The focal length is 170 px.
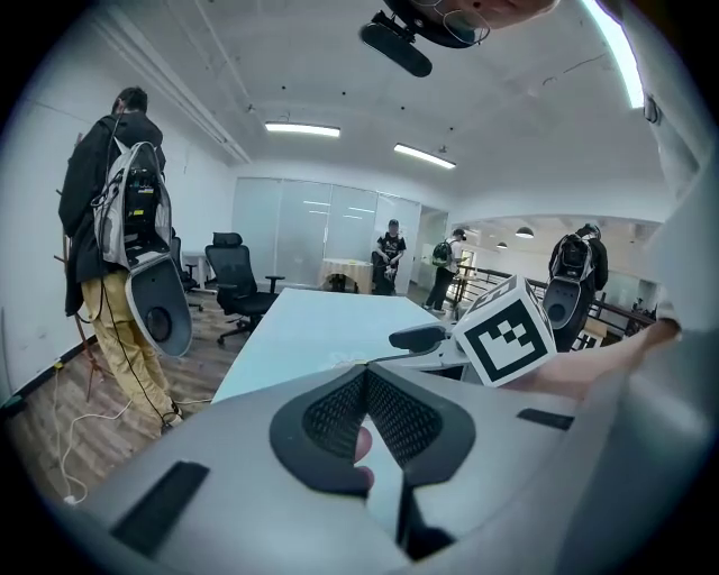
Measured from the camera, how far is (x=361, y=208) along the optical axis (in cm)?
358.4

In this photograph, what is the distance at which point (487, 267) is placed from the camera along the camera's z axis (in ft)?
11.686

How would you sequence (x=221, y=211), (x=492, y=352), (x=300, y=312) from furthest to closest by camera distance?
(x=221, y=211), (x=300, y=312), (x=492, y=352)

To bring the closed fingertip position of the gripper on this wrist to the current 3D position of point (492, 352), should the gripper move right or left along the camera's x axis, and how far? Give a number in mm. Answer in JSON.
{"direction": "right", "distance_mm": 93}

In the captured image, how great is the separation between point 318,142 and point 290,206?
1.566 meters

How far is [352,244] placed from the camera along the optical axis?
3729mm

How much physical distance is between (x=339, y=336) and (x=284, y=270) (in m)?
3.418

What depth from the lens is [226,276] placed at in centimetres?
141.8

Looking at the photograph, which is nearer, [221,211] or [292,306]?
[292,306]

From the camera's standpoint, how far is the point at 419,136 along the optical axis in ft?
8.789

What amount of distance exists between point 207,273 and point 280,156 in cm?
277.8

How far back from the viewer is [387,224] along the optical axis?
3798 mm

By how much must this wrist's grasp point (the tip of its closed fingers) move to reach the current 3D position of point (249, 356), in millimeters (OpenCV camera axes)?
(-293, 128, 257)

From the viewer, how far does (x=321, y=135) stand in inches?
114.02

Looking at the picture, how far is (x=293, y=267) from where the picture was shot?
3553mm

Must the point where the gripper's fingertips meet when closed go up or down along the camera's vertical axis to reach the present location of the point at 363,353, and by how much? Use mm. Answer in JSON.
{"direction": "down", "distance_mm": 147}

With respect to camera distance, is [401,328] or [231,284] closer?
[401,328]

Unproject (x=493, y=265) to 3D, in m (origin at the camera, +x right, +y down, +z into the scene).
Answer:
(3.131, -0.484, 3.397)

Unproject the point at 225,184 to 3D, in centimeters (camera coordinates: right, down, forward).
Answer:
(-277.9, -206.9, 257.4)

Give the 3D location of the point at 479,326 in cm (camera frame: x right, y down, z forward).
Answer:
(8.9, 3.1, 11.1)

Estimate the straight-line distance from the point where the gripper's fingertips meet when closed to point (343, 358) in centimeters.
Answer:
36.4

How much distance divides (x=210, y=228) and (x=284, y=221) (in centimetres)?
148.1

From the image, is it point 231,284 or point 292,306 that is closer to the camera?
point 292,306

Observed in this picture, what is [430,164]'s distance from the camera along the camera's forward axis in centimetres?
356.4

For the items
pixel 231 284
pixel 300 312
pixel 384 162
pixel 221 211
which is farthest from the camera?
pixel 384 162

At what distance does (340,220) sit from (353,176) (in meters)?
1.043

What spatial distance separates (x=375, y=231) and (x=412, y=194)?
1.349m
